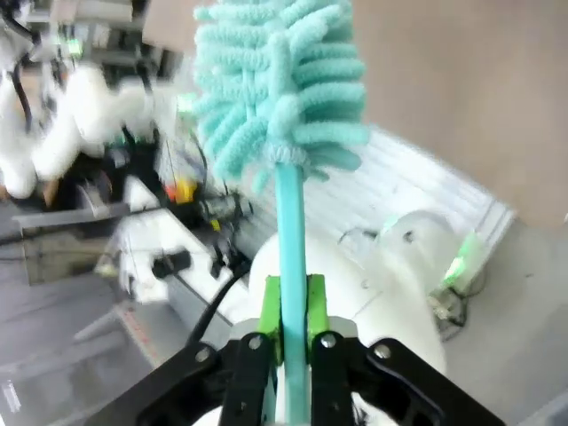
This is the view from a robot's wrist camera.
Give me the range from the camera to the spot at pixel [39, 260]. (Unit: centimeters) 86.0
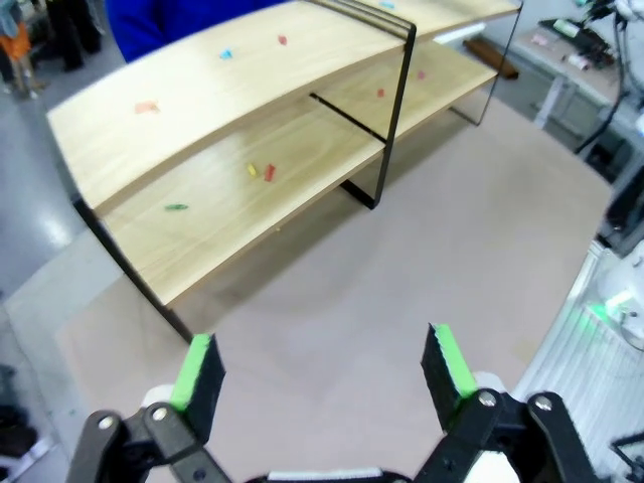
Give me the range from the camera to the spot at pixel [290, 69]. (Unit: centimeters) 34.5
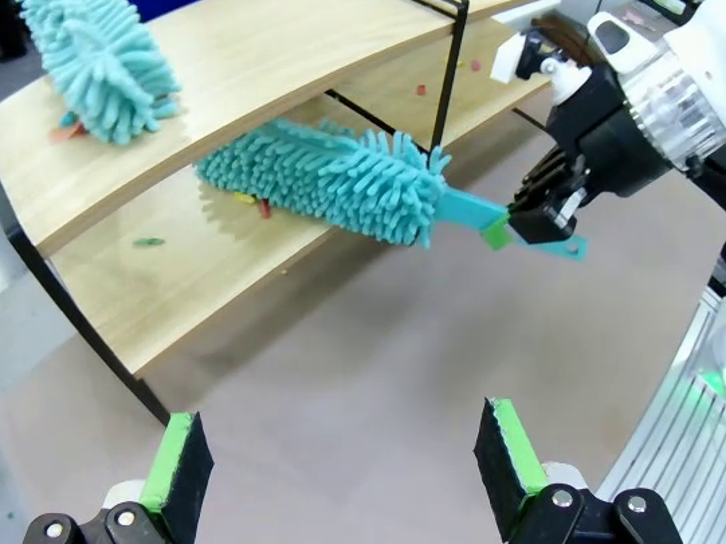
Give me the range from the camera to the spot at pixel [662, 284]. (Unit: centimeters) 68.3
